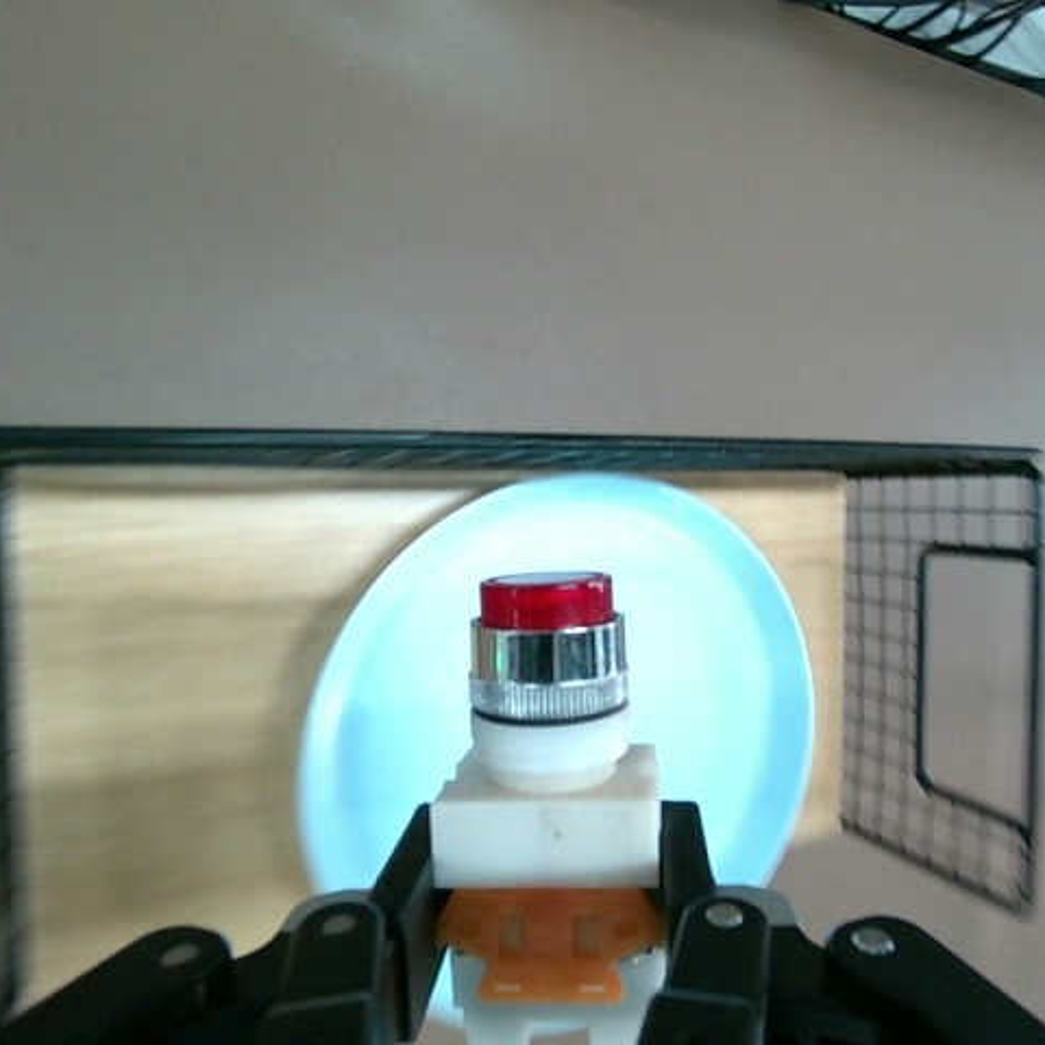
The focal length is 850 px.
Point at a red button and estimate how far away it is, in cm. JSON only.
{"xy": [523, 599], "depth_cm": 14.3}
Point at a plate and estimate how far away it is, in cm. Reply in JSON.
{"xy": [717, 652], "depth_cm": 33.7}
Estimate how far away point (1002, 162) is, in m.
0.598
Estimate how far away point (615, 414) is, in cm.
47.4
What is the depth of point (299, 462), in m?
0.302
